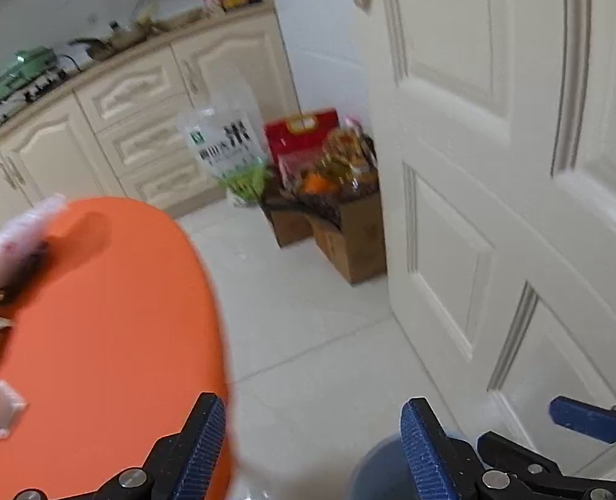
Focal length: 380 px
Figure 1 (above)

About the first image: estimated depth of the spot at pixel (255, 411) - 0.98 metres
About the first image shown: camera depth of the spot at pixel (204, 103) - 1.43 metres
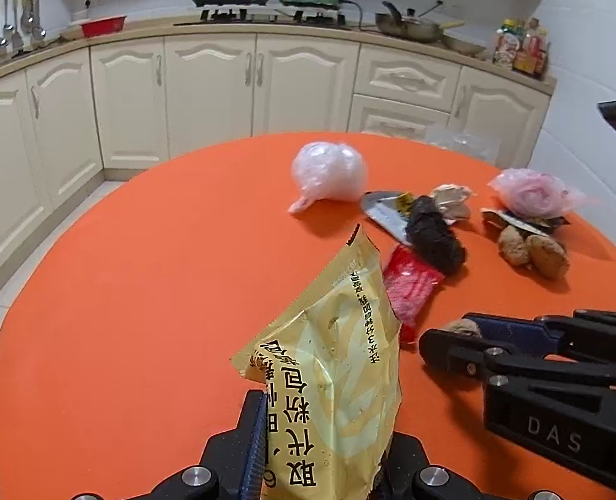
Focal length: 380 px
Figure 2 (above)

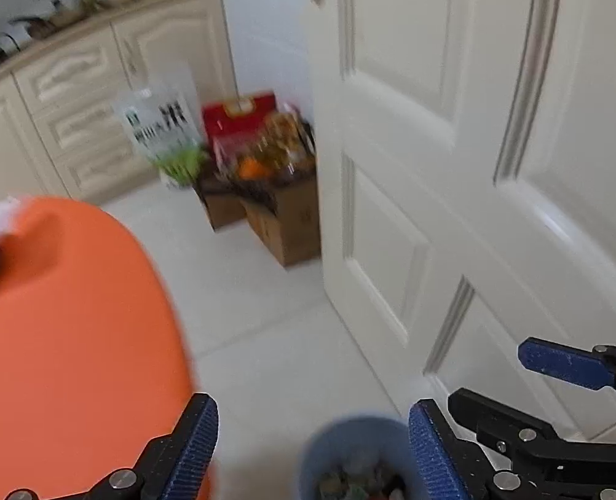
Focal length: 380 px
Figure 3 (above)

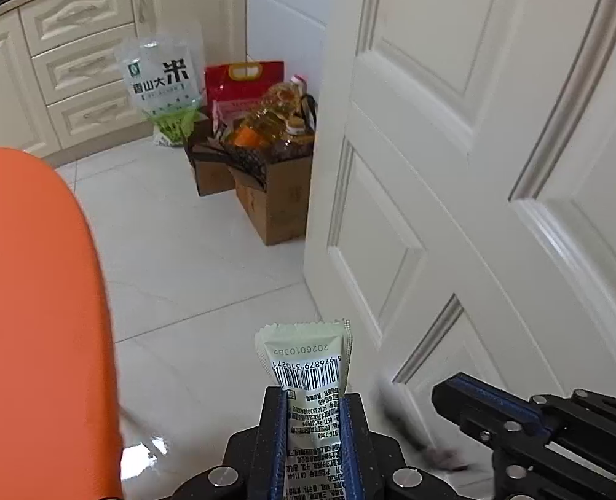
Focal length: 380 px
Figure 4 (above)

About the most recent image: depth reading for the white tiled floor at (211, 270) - 1.13 metres
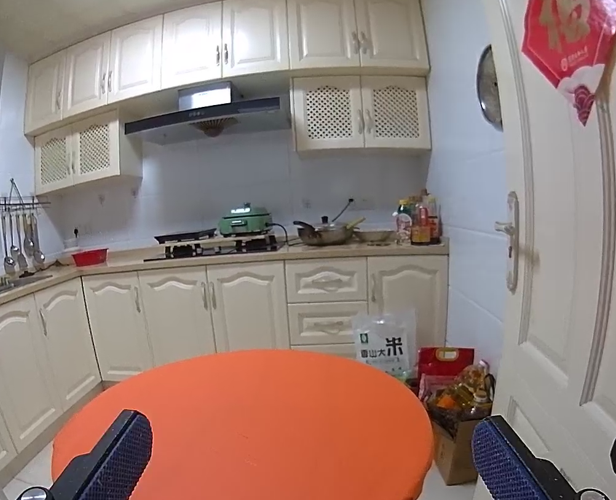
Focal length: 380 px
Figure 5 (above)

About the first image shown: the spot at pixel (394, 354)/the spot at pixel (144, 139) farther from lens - The spot at pixel (144, 139)
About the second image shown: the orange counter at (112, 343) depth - 0.20 metres
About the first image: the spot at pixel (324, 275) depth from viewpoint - 1.29 metres
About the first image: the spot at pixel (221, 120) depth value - 1.42 metres
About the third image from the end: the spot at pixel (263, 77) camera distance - 1.23 metres
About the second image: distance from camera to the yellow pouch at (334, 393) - 0.09 metres
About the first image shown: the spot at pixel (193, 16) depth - 1.49 metres
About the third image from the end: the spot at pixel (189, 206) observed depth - 1.52 metres
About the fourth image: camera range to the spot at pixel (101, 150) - 1.45 metres
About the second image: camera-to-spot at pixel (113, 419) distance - 0.16 metres
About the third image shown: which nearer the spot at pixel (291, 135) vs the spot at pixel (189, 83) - The spot at pixel (291, 135)
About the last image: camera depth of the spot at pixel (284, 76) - 2.18 metres
